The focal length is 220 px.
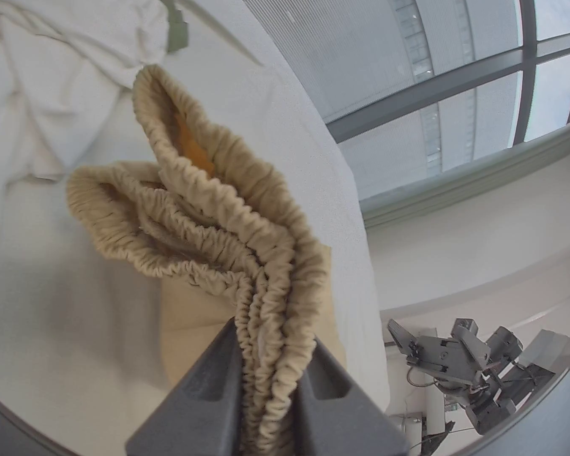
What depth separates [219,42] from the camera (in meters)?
0.311

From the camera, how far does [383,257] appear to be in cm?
193.9

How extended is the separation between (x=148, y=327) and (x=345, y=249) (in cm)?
61.2

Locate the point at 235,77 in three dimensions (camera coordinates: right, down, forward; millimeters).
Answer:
(-85, -272, 333)

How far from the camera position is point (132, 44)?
0.373 feet

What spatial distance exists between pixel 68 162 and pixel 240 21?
62.5 cm

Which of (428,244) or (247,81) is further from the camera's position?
(428,244)

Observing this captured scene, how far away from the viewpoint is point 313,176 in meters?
0.575

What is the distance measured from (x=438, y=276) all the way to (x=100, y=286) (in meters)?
2.120

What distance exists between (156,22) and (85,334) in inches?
10.66

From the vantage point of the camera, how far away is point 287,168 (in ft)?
1.403

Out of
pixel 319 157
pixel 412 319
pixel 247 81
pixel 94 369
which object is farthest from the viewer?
pixel 412 319

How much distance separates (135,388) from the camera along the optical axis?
109mm

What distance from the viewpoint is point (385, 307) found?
5.944 ft

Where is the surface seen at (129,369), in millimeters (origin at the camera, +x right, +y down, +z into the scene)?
(-99, 97, 111)

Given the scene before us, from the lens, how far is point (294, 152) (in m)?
0.491

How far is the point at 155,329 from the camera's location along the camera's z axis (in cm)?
13.5

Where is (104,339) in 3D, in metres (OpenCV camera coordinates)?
(-0.110, 0.074, 0.102)

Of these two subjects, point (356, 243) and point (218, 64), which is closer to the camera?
point (218, 64)

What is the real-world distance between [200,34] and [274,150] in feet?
0.814

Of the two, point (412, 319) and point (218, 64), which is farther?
point (412, 319)

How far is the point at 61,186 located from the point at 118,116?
0.254 ft

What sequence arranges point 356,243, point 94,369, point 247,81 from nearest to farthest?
point 94,369
point 247,81
point 356,243
